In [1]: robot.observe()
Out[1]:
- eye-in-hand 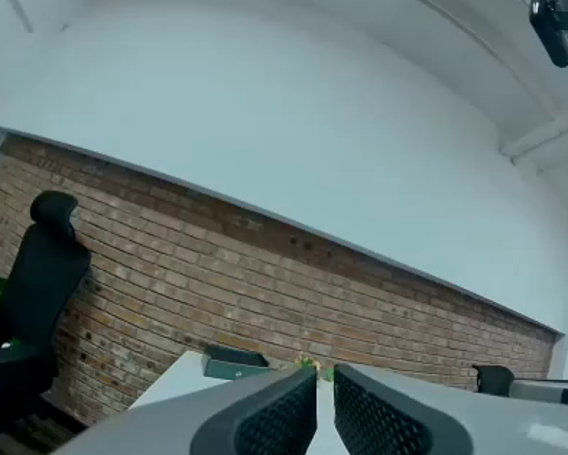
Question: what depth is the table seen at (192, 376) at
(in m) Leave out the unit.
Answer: 0.665

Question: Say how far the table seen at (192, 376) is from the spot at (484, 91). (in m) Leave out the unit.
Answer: 2.865

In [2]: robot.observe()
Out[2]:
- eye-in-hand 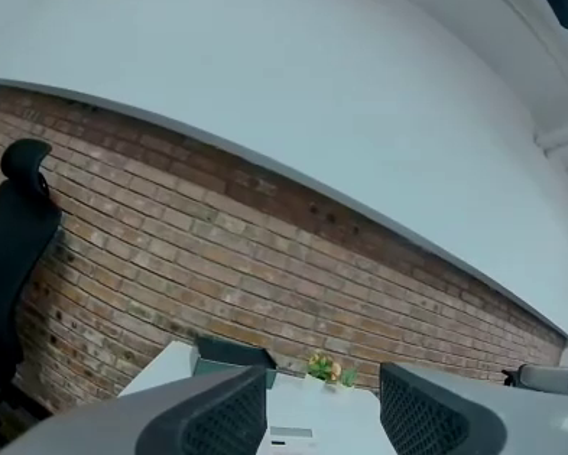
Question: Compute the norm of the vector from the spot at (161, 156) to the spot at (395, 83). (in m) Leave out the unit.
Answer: 1.072

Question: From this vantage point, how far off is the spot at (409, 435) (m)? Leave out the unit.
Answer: 0.061

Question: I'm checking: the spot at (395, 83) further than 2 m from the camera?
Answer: No

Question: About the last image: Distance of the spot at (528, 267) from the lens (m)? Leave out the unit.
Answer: 0.837

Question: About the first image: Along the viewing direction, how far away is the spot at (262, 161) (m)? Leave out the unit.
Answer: 1.024

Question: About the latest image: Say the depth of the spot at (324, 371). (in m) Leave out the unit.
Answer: 0.609

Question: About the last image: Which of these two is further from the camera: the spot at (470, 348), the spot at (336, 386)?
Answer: spot at (470, 348)

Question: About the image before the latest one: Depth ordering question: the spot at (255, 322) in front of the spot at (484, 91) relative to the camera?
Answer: Yes

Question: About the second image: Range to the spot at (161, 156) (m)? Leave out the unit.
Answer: 0.838

